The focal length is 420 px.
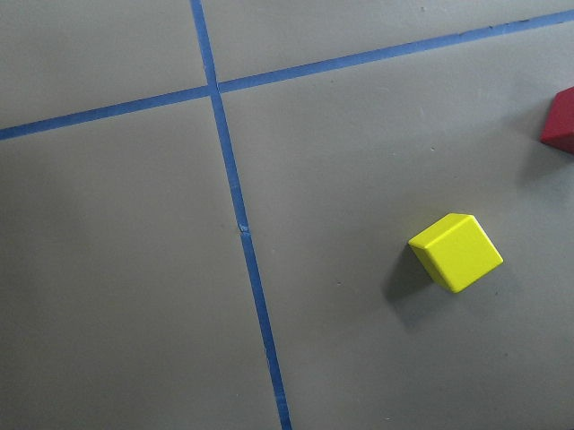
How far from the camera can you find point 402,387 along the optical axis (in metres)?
0.398

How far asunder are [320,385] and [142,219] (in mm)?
230

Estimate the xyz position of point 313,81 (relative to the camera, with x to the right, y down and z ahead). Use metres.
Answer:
(0.024, -0.126, 0.387)

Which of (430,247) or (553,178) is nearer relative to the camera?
(430,247)

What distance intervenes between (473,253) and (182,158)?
0.269 m

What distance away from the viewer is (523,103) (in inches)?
15.33

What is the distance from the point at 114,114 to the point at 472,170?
338 mm

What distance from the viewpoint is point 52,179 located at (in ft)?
1.272

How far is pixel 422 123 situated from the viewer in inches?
15.33

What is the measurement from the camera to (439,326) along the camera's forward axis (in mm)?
397

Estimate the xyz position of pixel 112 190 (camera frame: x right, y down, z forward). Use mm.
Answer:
(-163, -25, 389)

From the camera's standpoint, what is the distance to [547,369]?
39.9 centimetres

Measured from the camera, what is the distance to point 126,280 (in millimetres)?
392

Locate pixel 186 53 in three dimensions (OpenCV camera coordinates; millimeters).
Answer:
(-93, -152, 385)

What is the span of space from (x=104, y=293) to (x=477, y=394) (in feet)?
1.207

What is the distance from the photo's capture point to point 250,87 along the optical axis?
1.269 feet

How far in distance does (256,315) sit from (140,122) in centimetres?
21.1

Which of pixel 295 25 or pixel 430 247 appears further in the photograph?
pixel 295 25

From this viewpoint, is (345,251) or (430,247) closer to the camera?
(430,247)

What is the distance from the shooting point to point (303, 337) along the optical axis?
1.299 ft

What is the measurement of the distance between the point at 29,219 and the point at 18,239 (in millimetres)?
22
